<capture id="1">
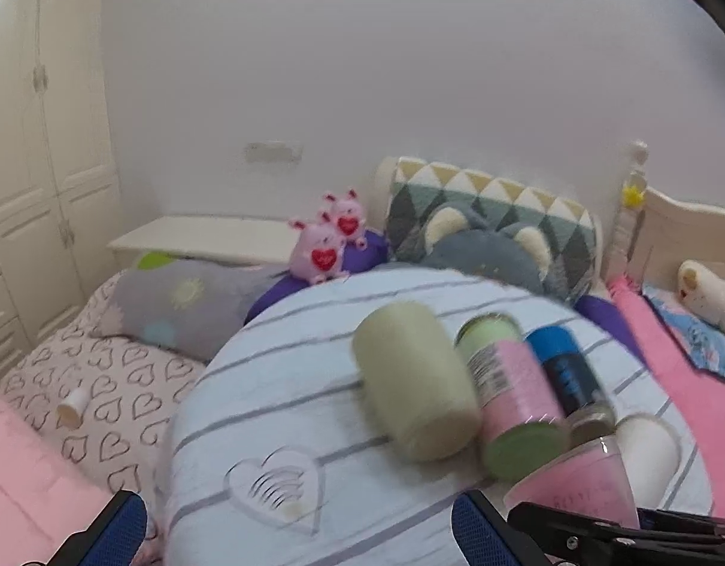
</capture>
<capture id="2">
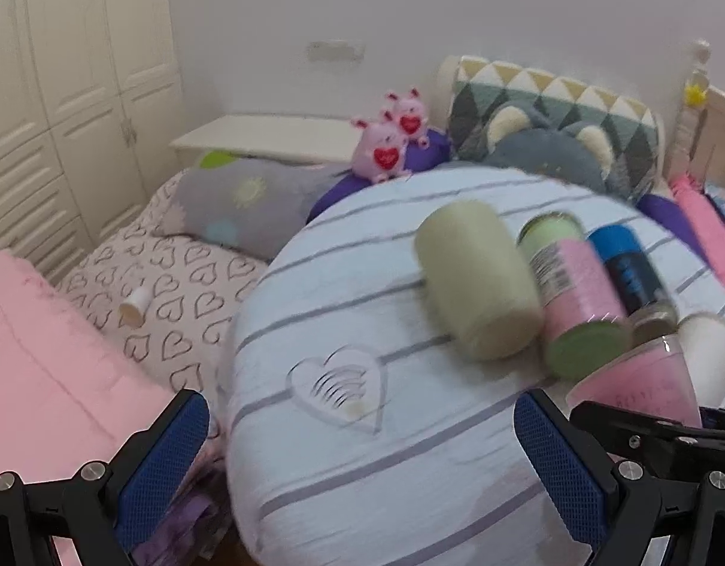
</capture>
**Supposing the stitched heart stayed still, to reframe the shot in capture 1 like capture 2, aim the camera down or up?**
down

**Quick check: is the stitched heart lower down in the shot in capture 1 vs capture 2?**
yes

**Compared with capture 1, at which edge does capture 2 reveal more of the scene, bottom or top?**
bottom

